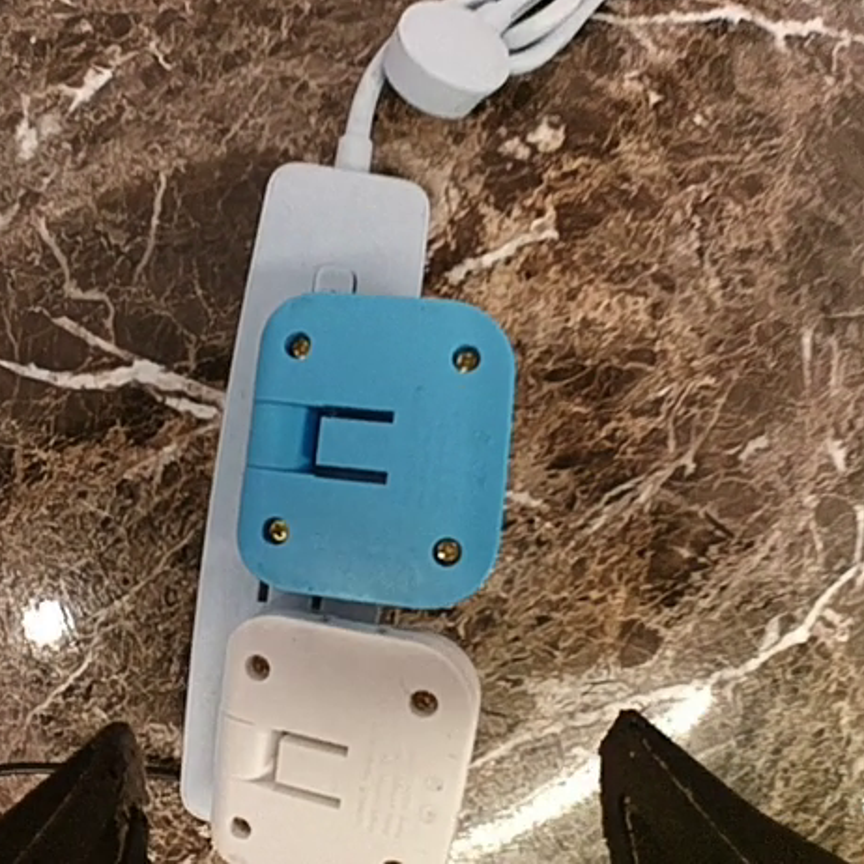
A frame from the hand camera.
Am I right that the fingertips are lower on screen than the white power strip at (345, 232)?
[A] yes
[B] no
A
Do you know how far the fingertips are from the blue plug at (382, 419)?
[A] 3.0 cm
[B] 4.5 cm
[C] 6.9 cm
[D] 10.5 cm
C
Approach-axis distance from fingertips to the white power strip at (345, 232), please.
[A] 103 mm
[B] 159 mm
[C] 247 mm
A
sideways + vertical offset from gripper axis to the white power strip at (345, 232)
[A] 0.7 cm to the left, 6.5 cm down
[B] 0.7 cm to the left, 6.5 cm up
B
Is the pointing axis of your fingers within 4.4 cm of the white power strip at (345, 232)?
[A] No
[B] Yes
A
